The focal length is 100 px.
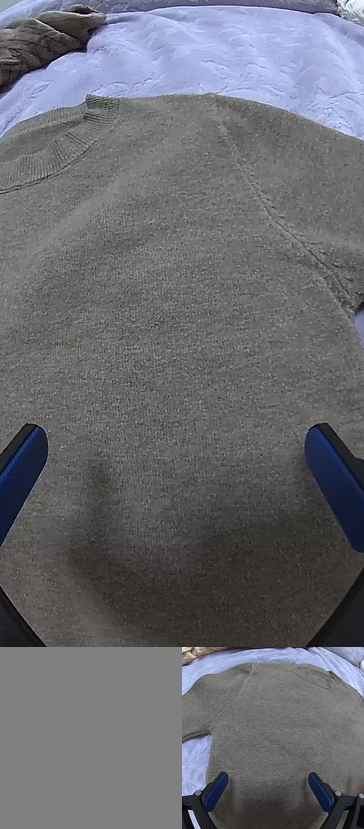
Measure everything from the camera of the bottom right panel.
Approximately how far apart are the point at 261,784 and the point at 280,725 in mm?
78

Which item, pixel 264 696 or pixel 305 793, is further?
pixel 264 696

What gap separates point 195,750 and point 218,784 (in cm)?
11.0

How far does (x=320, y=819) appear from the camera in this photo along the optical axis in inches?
3.45

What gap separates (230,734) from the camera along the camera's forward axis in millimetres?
118

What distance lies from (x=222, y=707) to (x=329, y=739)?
167 mm

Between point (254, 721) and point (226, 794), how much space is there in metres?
0.104

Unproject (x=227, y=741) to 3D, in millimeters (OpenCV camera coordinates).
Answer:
(-58, 3, 115)

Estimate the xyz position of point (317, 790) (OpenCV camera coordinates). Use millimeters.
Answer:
(44, 50, 77)

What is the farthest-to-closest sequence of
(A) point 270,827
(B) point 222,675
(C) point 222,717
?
(B) point 222,675, (C) point 222,717, (A) point 270,827

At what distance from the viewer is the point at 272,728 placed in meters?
0.121

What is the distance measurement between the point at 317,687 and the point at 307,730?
0.109 m

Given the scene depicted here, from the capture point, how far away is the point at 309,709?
13.5 cm

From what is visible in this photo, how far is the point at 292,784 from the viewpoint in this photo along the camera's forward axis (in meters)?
0.102

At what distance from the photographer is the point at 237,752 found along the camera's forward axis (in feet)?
0.365

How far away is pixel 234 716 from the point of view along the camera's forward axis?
12.6 cm

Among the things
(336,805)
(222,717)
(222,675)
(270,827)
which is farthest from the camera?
(222,675)

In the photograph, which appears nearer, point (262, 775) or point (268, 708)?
point (262, 775)

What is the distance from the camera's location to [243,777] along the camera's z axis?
0.103 m

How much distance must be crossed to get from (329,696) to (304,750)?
132 mm

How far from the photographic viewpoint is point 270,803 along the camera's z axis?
9.4 cm

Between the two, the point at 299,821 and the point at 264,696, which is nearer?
the point at 299,821

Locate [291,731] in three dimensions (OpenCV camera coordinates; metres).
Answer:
(0.023, -0.008, 0.120)
